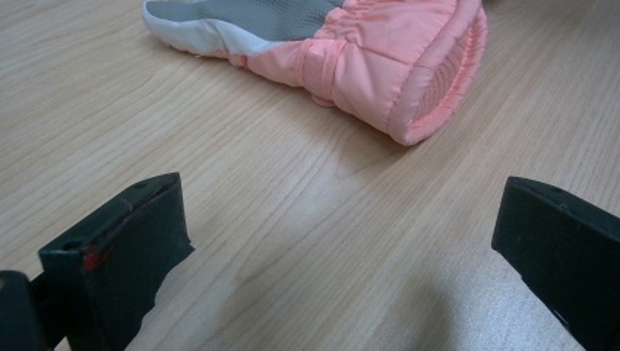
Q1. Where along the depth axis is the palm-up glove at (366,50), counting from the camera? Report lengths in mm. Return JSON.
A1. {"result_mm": 135}

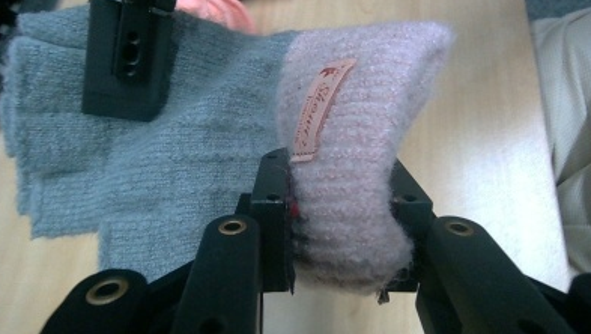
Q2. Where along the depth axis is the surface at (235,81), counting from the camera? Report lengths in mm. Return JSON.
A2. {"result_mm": 140}

